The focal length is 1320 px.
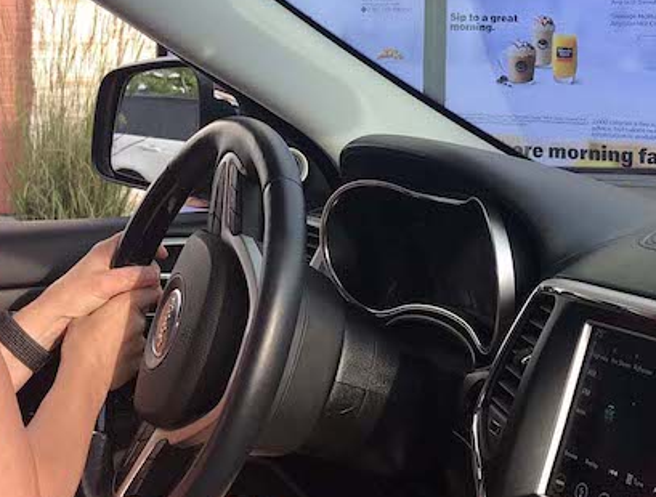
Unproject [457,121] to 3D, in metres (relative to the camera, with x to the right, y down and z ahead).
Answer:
(0.23, -0.22, 2.33)

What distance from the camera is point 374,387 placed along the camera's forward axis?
167cm

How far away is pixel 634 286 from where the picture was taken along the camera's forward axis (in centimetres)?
146

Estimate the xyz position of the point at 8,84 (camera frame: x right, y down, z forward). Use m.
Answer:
(-1.62, -0.84, 6.60)

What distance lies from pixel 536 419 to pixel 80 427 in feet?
1.69

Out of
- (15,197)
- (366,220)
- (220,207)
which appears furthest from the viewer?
(15,197)

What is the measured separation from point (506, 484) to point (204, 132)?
0.59 m

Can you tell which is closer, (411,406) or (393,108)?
(411,406)

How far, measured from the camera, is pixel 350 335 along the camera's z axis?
165 cm

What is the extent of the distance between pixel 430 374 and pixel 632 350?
37 cm

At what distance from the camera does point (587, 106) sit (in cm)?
752

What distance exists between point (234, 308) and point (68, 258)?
3.64 ft

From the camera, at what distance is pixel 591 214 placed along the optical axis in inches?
67.4

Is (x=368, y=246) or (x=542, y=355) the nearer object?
(x=542, y=355)

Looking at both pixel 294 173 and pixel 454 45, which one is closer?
pixel 294 173

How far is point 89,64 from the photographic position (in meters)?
6.22

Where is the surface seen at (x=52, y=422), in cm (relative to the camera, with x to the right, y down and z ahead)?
(-31, 20, 148)

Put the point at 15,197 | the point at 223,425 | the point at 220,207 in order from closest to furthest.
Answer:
the point at 223,425
the point at 220,207
the point at 15,197

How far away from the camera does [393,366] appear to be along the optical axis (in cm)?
169

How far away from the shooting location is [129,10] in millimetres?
2280

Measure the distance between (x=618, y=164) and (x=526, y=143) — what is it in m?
0.18

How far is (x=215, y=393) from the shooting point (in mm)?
1540

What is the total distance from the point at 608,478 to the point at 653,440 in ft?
0.24
